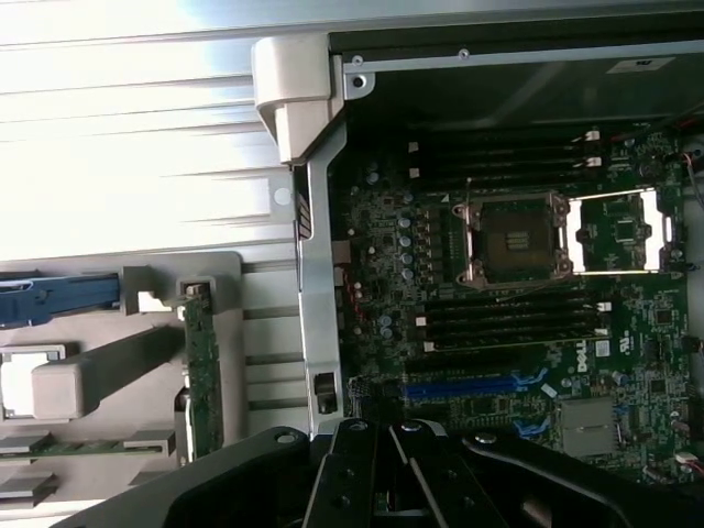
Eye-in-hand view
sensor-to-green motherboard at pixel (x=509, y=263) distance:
35.2cm.
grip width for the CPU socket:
8.1cm.
